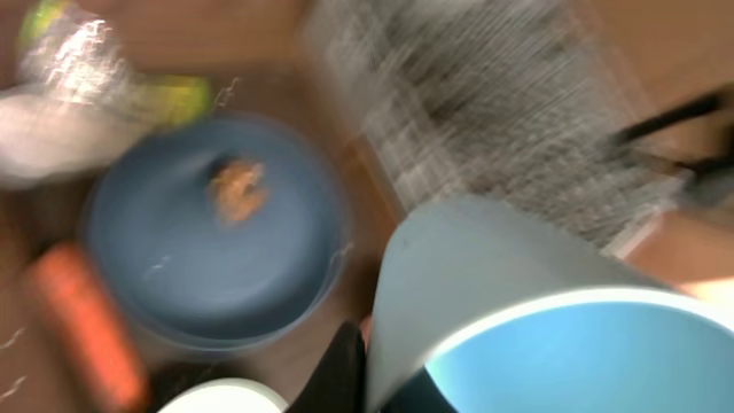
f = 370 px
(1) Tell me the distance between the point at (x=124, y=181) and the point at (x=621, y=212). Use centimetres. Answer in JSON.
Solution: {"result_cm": 67.4}
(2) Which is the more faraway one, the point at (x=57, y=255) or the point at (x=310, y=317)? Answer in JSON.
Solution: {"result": "point at (x=310, y=317)"}
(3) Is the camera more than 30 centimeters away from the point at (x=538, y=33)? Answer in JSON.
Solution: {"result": true}
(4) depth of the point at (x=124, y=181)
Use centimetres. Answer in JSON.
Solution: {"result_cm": 30.4}
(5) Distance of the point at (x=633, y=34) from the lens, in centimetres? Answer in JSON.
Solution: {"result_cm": 68.5}
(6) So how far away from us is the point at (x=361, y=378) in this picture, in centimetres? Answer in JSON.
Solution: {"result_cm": 7.3}
